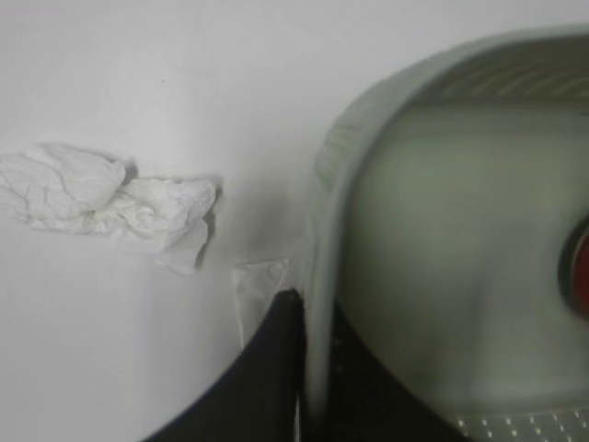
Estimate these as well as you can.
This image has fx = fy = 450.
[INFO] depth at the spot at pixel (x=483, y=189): 17.0 cm
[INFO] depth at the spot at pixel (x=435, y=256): 17.0 cm
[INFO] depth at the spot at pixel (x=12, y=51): 19.6 cm
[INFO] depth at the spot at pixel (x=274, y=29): 21.8 cm
